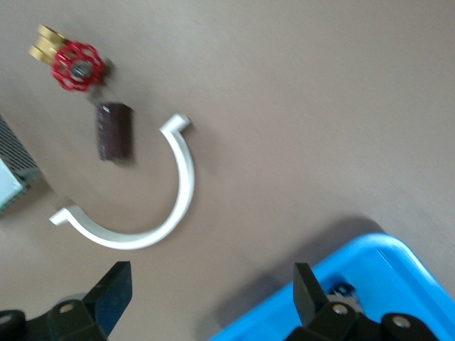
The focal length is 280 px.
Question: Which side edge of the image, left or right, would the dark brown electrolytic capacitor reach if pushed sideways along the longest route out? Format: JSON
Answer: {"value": "right"}

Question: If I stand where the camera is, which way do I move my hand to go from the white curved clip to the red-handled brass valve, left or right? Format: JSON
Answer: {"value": "left"}

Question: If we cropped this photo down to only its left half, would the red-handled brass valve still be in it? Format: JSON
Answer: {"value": "yes"}

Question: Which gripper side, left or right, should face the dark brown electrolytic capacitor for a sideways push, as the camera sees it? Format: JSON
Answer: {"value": "left"}

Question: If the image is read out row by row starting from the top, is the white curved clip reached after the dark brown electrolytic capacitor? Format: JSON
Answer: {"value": "yes"}

